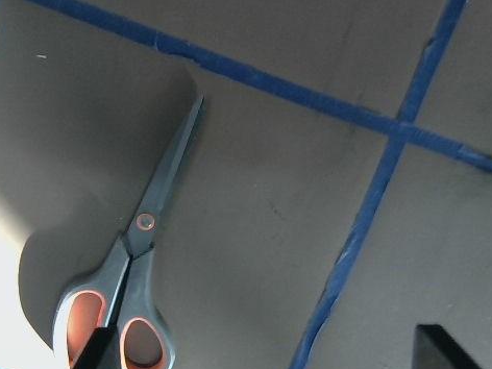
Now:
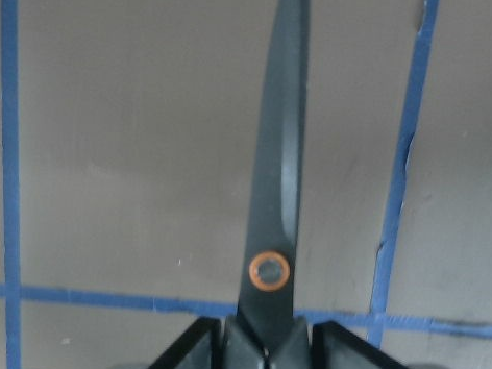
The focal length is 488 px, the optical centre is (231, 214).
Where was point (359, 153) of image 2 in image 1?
out of view
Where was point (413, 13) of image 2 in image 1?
out of view
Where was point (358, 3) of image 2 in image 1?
out of view
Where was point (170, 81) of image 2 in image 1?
out of view
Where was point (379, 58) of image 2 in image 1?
out of view
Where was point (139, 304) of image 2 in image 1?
[139, 35]
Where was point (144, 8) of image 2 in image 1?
out of view
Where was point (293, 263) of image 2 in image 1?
moved
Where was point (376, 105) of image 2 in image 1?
out of view
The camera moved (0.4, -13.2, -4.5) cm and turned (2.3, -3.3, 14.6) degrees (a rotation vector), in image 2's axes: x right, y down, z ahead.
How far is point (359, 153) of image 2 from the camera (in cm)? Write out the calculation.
Match in image 1: out of view, so can't triangulate
Depth ≈ 29.5 cm
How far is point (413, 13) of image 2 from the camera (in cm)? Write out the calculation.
Match in image 1: out of view, so can't triangulate
Depth ≈ 27.8 cm
